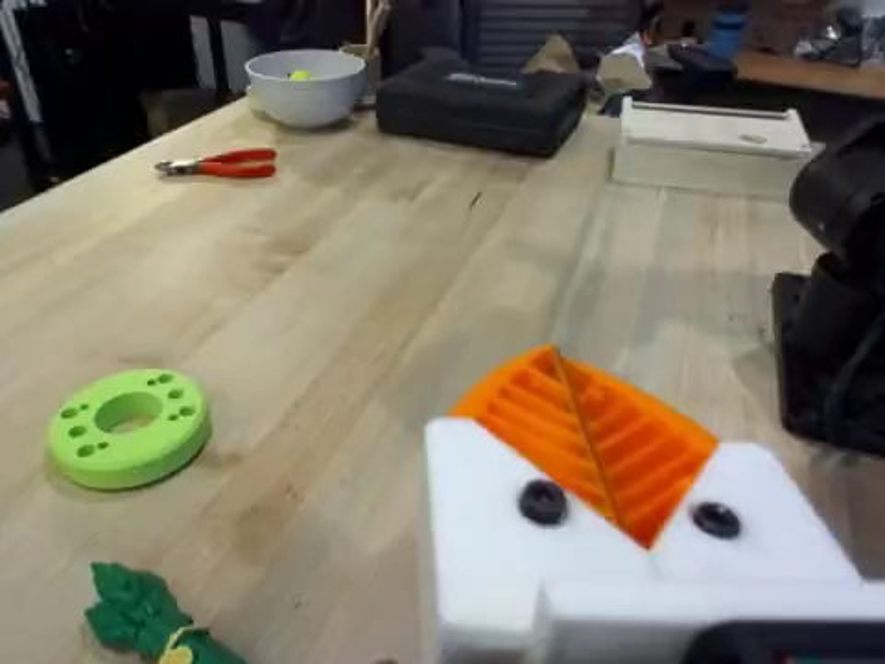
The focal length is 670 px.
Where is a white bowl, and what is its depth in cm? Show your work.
Pixel: (306, 83)
Edge pixels: (247, 88), (364, 88)
Apparent span = 364 - 247 = 117 px
Real span ~ 14.6 cm
Depth = focal length * real span / apparent span = 670 * 14.6 / 117 = 83.6 cm
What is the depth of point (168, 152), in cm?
80.2
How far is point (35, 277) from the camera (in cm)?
56.2
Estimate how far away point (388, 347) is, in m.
0.483
